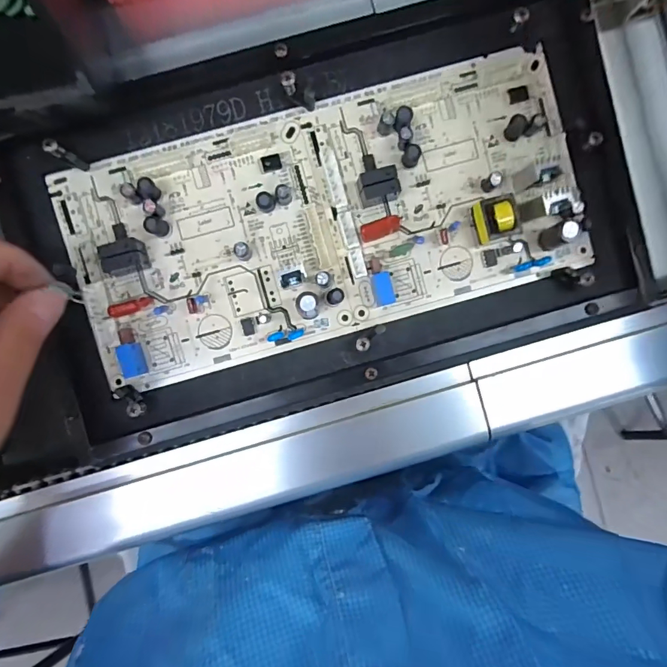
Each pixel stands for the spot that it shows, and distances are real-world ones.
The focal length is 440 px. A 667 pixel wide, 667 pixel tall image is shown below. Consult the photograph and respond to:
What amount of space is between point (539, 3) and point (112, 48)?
233 mm

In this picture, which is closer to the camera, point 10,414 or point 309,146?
point 10,414

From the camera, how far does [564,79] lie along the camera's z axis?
0.26 m

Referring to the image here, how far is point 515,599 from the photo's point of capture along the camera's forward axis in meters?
0.20

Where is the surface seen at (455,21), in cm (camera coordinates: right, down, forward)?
(6.8, -17.4, 25.3)

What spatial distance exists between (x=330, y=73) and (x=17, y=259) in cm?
18.7

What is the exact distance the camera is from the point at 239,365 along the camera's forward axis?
25.2cm

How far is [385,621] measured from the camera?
0.647ft

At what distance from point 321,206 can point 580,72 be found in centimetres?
16.4

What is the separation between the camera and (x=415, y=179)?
10.08 inches

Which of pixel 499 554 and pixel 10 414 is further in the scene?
pixel 499 554

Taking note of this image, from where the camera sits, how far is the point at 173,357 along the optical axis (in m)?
0.25

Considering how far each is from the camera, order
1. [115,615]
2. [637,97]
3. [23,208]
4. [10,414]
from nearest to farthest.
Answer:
[10,414], [115,615], [23,208], [637,97]

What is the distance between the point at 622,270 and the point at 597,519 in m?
1.00

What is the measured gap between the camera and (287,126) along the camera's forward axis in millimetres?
254

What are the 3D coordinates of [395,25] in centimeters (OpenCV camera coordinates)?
(3.5, -17.3, 25.5)

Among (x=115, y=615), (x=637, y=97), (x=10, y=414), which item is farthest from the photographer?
(x=637, y=97)

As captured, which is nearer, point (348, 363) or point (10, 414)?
point (10, 414)

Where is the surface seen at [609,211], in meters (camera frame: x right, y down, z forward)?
(0.160, -0.070, 0.257)

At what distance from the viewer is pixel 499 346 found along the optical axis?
253mm

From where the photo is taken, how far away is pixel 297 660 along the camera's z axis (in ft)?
0.62

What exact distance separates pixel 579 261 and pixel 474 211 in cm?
7.1
